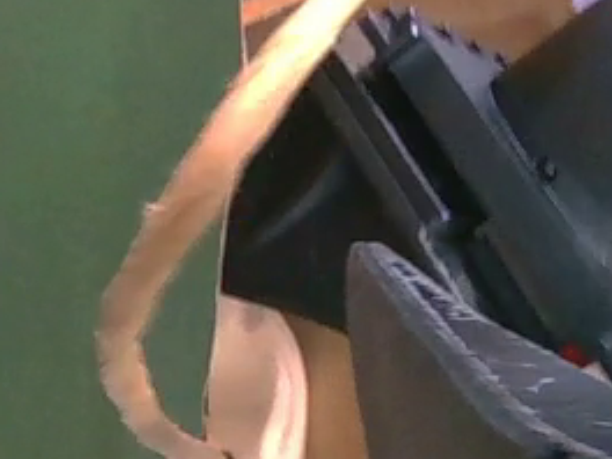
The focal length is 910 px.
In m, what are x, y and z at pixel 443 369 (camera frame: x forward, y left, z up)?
(0.097, -0.014, -0.014)

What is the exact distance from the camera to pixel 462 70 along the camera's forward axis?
0.608 feet

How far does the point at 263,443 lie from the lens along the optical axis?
28.0 cm

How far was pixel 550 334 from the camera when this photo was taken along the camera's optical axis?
0.579 feet

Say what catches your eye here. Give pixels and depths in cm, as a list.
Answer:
- twisted paper handle (249, 103): 12.9 cm
- dark green paper bag (42, 172): 19.9 cm

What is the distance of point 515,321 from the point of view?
181mm

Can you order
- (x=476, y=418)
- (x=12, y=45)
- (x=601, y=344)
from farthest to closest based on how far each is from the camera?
(x=12, y=45)
(x=601, y=344)
(x=476, y=418)

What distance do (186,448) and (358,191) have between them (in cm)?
7.1

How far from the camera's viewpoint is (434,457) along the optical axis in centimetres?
10.1

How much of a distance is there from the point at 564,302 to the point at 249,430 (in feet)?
0.45

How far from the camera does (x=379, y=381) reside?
0.13 meters

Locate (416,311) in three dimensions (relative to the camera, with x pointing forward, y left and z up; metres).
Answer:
(0.113, -0.013, -0.010)

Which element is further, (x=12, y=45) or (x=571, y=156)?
(x=12, y=45)

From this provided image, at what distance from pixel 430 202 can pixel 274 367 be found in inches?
4.51

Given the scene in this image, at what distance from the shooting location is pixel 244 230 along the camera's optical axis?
0.22m

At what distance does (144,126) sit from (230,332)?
0.371ft

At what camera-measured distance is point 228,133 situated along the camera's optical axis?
12.9 cm

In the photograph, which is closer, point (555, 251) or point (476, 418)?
point (476, 418)
